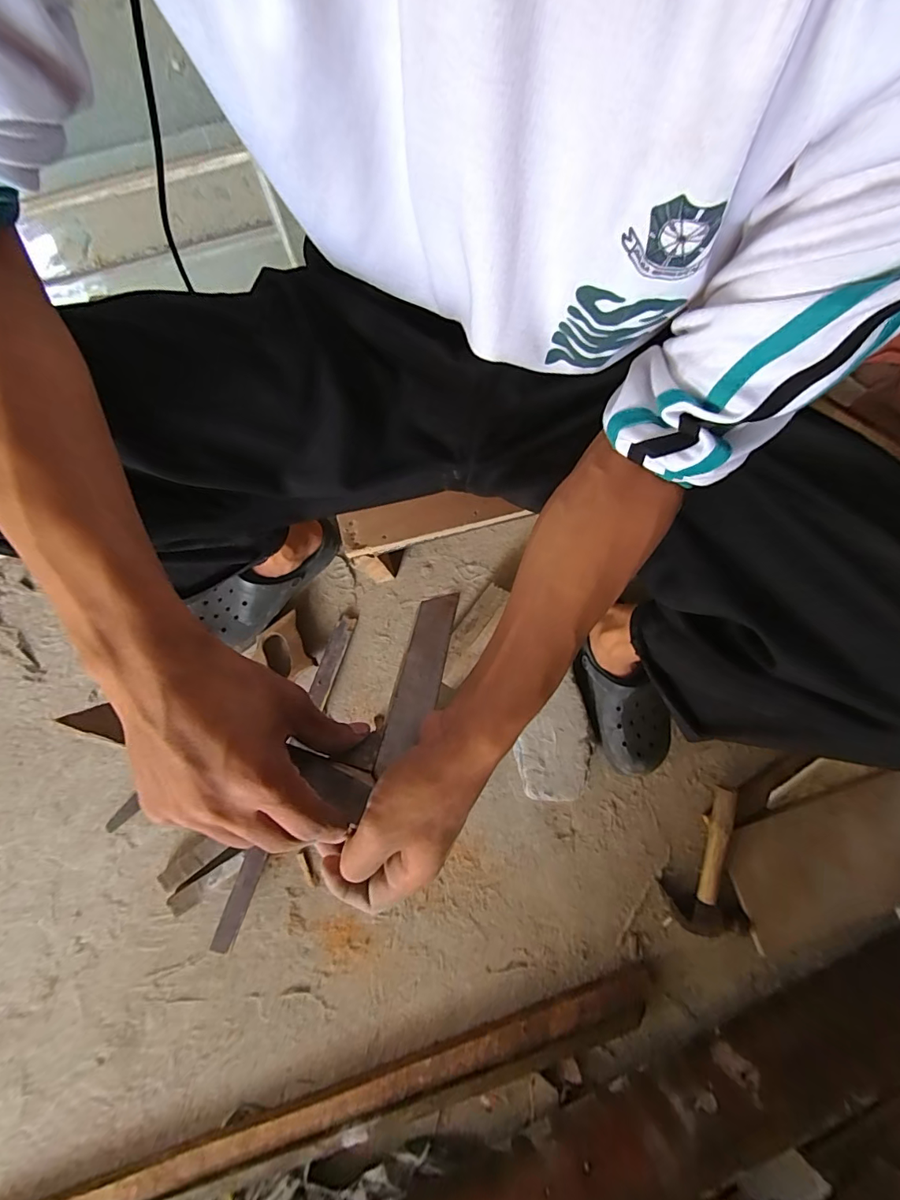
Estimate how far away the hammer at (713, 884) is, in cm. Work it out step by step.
Opposite edges: (715, 788), (728, 933)
Physical size parallel to the image plane: about 21.6 cm
Size in pixels = sqrt((728 - 715)^2 + (933 - 788)^2) = 146 px
Focal length: about 460 px
Depth = focal length * physical size / size in pixels = 460 * 21.6 / 146 = 68.1 cm
